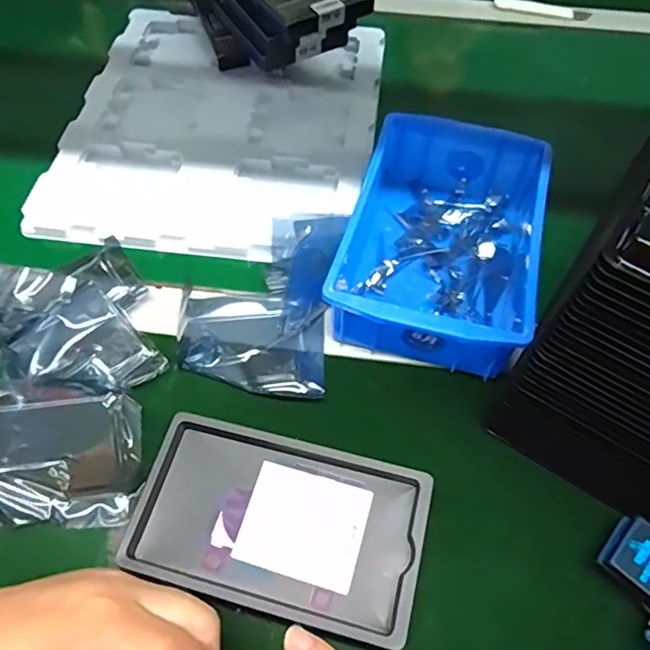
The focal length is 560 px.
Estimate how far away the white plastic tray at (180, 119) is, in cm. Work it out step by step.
Endpoints: (61, 135), (375, 135)
True span ≈ 29.2 cm
Span in pixels = 375 − 61 = 314 px
Depth = focal length × true span / span in pixels = 560 × 29.2 / 314 = 52.1 cm
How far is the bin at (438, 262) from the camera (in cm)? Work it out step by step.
Endpoints: (477, 125), (417, 361)
True span ≈ 18.2 cm
Span in pixels = √((477 − 417)² + (361 − 125)²) = 244 px
Depth = focal length × true span / span in pixels = 560 × 18.2 / 244 = 41.8 cm
